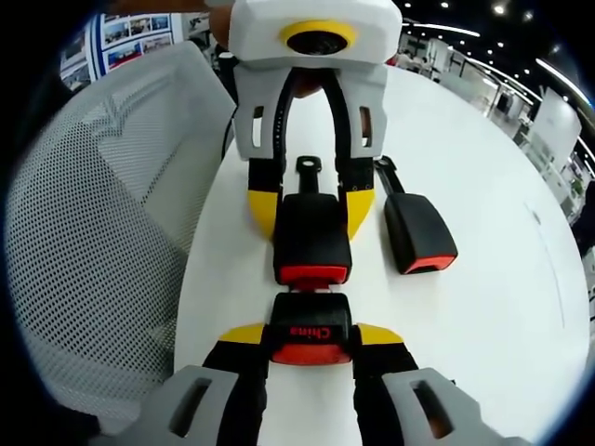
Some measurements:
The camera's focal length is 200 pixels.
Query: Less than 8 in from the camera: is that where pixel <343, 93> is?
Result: yes
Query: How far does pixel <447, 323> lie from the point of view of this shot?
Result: about 12.6 cm
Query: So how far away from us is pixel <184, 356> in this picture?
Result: about 11.3 cm
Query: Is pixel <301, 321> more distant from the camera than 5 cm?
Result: yes
